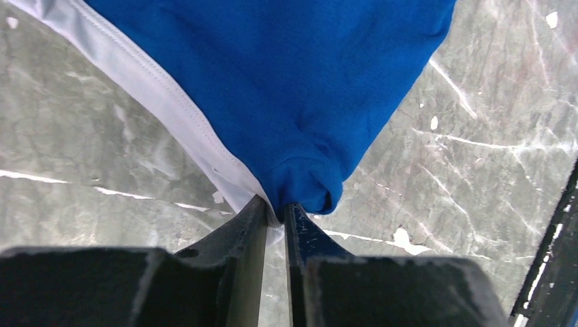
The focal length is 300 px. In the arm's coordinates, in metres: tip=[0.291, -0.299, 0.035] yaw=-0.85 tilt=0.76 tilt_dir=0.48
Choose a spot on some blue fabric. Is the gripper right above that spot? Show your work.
Blue fabric: pixel (296, 71)
Where the gripper would land: (268, 188)
Gap right in the picture: about 0.011 m
Gap up in the picture: about 0.065 m
Picture right, in the arm's axes = (cos(yaw), sin(yaw)) = (cos(-0.85), sin(-0.85)) = (0.660, -0.751)
Picture up, in the arm's axes = (-sin(yaw), cos(yaw)) = (0.751, 0.660)
Move = gap right * picture right + gap up * picture up = 0.011 * (0.660, -0.751) + 0.065 * (0.751, 0.660) = (0.056, 0.035) m
Goal = tip + move = (0.291, -0.299) + (0.056, 0.035) = (0.347, -0.264) m
Length of the move = sqrt(0.056^2 + 0.035^2) = 0.066 m
Lined up (within 0.02 m)? 0.066 >= 0.02, so no
